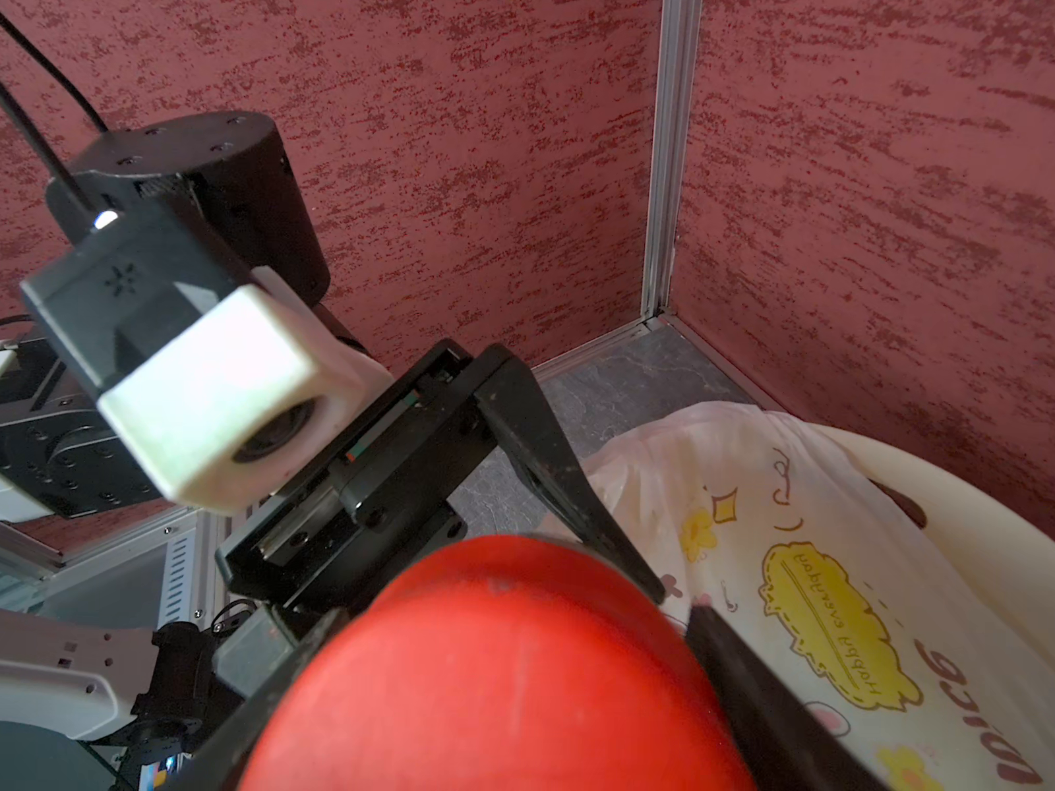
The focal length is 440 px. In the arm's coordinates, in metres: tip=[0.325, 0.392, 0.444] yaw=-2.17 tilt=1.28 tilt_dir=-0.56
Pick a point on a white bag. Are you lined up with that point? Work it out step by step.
White bag: at (765, 531)
Where the gripper would land if lowered vertically: (516, 640)
Error right in the picture ≈ 0.137 m
Error up in the picture ≈ 0.115 m
Picture right, in the arm's axes = (cos(yaw), sin(yaw)) = (cos(-2.17), sin(-2.17)) = (-0.564, -0.826)
Picture up, in the arm's axes = (-sin(yaw), cos(yaw)) = (0.826, -0.564)
Move = error right × picture right + error up × picture up = 0.137 × (-0.564, -0.826) + 0.115 × (0.826, -0.564) = (0.018, -0.178) m
Target = tip + move = (0.325, 0.392) + (0.018, -0.178) = (0.343, 0.214) m
Distance to move = √(0.018² + (-0.178)²) = 0.179 m
Lined up (within 0.02 m)? 0.179 ≥ 0.02, so no
